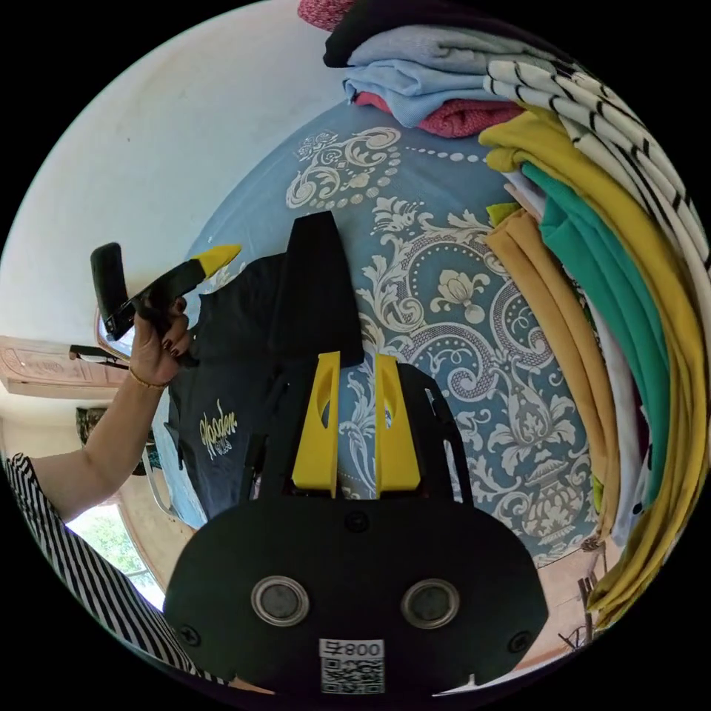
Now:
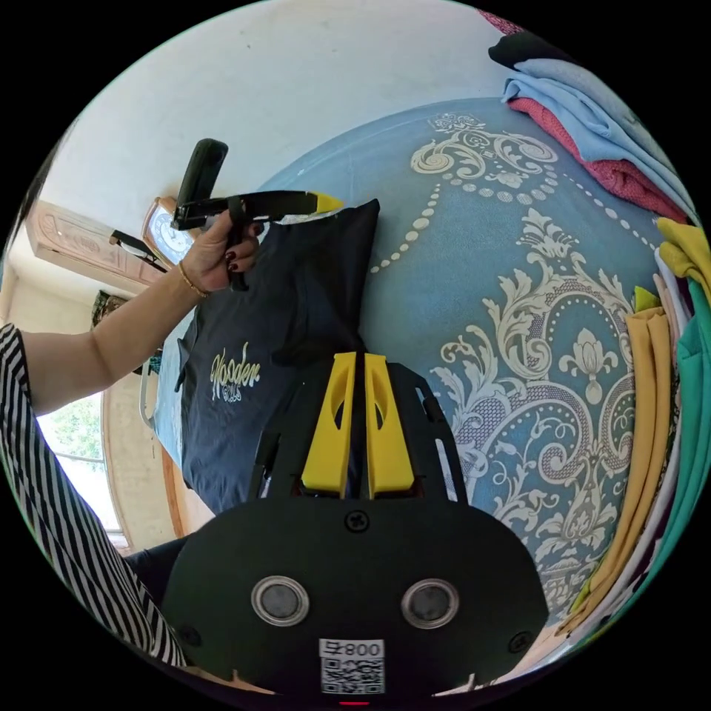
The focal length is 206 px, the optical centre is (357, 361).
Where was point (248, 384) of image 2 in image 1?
[231, 431]
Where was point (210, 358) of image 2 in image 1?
[196, 426]
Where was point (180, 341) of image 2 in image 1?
[167, 425]
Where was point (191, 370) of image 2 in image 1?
[185, 444]
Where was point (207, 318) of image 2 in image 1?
[181, 393]
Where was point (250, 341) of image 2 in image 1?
[220, 397]
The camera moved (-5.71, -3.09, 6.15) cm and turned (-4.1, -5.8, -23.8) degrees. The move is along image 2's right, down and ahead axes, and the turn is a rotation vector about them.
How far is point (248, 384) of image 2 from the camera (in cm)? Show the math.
Same point in image 1: (231, 431)
Lens distortion: too large to triangulate
Estimated depth ≈ 31.6 cm
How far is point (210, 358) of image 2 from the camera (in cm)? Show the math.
Same point in image 1: (196, 426)
Lens distortion: too large to triangulate
Estimated depth ≈ 42.4 cm
